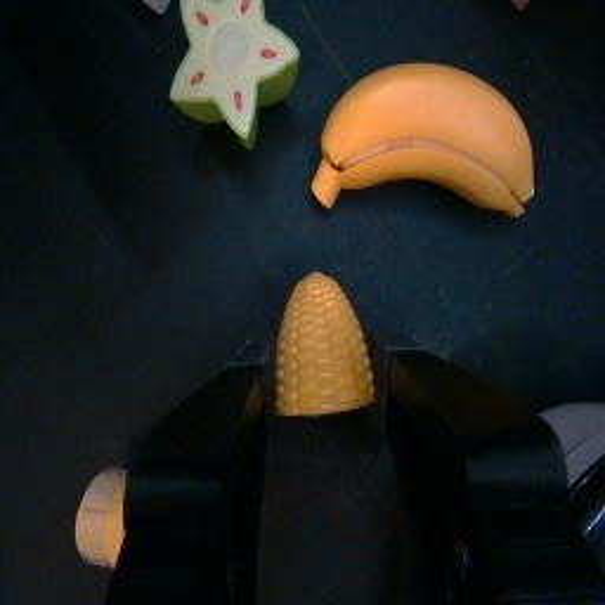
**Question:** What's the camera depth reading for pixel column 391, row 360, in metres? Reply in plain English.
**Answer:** It's roughly 0.114 m from the lens.

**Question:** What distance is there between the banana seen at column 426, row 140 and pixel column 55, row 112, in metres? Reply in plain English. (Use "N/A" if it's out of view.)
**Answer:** It's about 0.163 m.

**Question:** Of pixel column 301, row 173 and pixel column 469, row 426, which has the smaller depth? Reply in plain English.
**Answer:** Pixel column 469, row 426 is nearer the lens.

